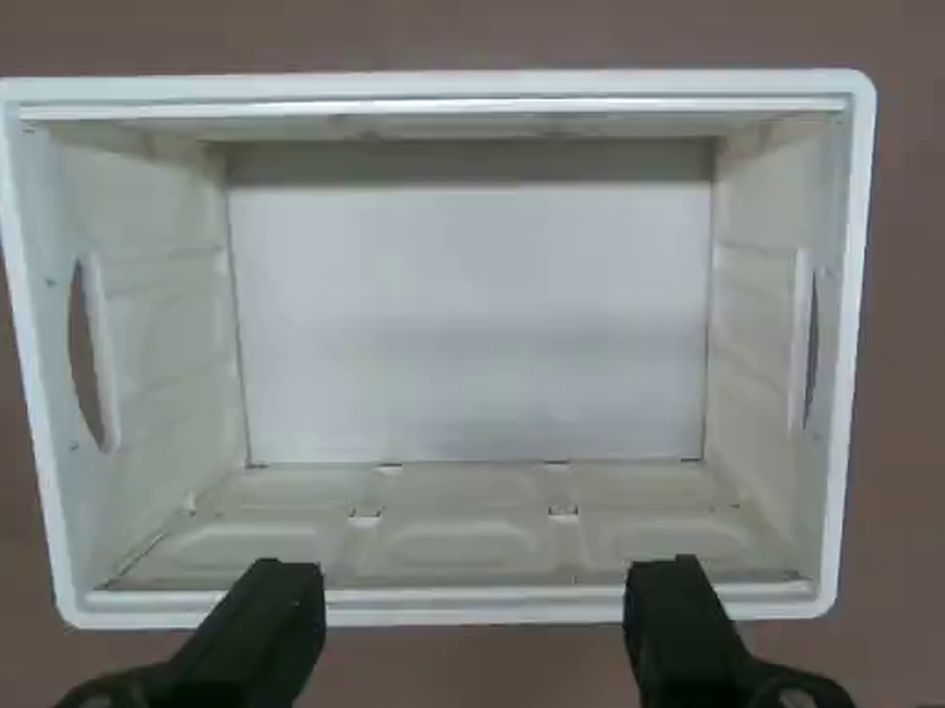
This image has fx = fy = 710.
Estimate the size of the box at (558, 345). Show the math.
Actual size ≈ 40.8 cm
Endpoints: (21, 354), (855, 341)
Apparent size = √((855 − 21)² + (354 − 341)²) = 834 px
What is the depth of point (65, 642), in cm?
61.1
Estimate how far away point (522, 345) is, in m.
0.544
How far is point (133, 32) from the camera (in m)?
0.524
